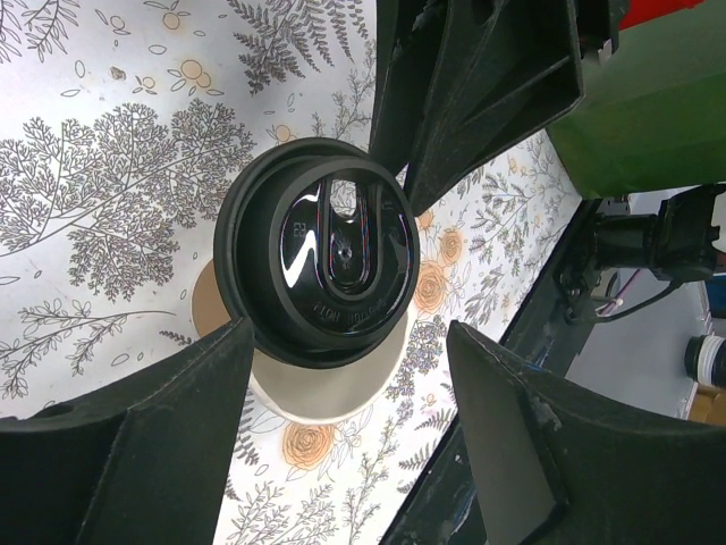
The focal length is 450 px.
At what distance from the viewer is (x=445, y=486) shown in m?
0.384

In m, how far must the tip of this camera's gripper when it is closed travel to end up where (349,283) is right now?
0.023

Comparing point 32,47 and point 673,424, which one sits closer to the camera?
point 673,424

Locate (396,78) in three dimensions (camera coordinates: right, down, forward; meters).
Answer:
(0.017, -0.078, 0.175)

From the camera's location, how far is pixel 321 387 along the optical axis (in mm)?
184

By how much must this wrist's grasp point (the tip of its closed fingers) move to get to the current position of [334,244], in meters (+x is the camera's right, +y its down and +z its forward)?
(-0.006, -0.030, 0.013)

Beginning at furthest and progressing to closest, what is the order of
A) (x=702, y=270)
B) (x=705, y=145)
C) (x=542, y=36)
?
(x=702, y=270)
(x=705, y=145)
(x=542, y=36)

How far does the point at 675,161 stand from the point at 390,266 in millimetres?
395

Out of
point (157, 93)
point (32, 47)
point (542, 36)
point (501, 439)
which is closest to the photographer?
point (501, 439)

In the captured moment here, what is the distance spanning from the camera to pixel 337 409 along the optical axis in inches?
7.23

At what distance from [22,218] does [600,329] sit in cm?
59.9

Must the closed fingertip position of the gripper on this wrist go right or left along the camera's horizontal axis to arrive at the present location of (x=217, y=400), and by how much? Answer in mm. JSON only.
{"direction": "left", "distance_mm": 33}

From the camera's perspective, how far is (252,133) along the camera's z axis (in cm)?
25.6

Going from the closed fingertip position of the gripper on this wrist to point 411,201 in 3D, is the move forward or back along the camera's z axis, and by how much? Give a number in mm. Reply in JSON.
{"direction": "forward", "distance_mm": 30}

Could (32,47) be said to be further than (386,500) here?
No

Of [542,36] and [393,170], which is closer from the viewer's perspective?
[542,36]

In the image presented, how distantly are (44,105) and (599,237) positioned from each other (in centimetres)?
52.7

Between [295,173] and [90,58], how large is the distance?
0.133m

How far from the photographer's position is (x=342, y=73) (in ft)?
0.962

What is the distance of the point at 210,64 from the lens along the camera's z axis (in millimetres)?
239

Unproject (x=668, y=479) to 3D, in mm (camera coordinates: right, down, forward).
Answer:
(35, 23, 50)

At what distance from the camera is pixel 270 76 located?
26.1cm

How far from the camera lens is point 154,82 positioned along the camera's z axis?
8.73 inches

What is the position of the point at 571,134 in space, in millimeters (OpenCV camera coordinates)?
(220, -144, 447)

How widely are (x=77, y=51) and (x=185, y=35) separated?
53mm

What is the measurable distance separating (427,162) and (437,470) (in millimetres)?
297

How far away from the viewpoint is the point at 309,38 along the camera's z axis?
27.7 centimetres
